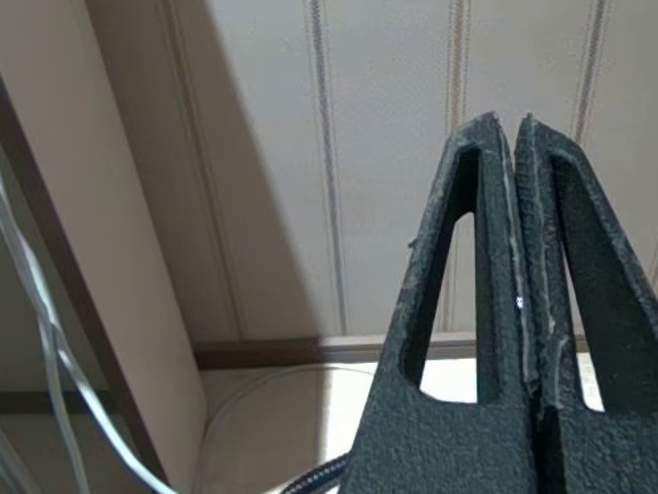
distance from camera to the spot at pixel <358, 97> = 76.1 centimetres.
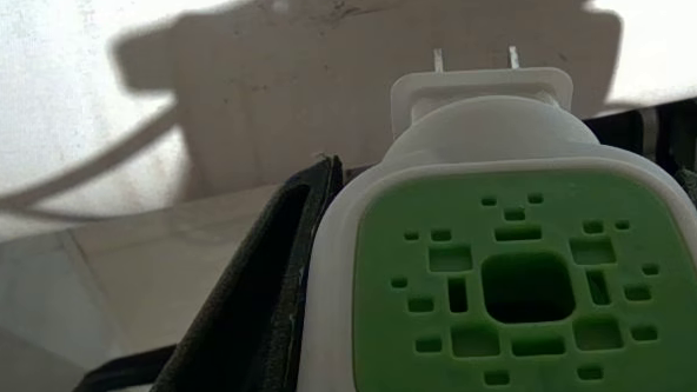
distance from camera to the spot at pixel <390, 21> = 20.2 centimetres.
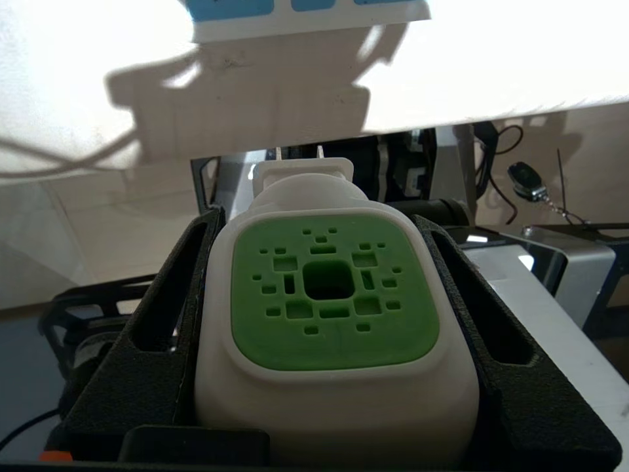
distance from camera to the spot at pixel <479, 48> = 22.2 centimetres.
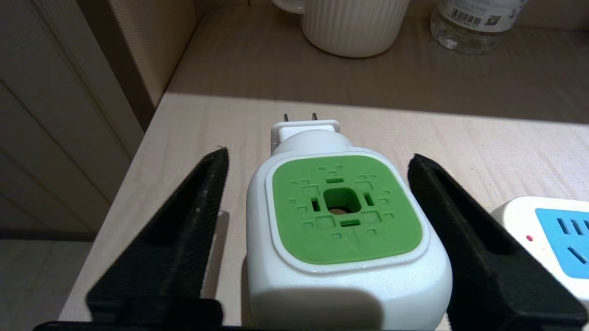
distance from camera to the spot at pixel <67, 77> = 43.4 centimetres.
